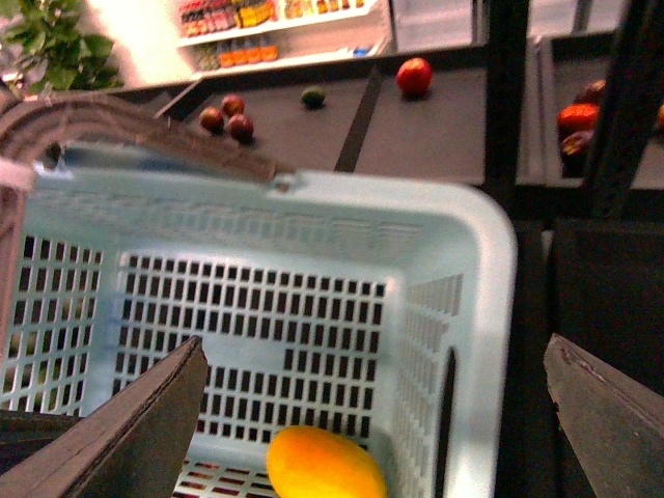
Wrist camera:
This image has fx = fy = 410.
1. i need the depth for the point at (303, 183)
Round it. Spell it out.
twenty-two centimetres
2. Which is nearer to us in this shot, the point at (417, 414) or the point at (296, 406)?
the point at (417, 414)
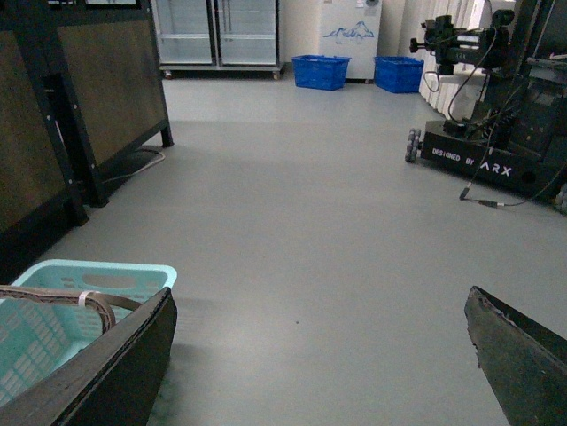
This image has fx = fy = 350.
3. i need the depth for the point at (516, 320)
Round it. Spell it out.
eight centimetres
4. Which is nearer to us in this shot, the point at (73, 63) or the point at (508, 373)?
the point at (508, 373)
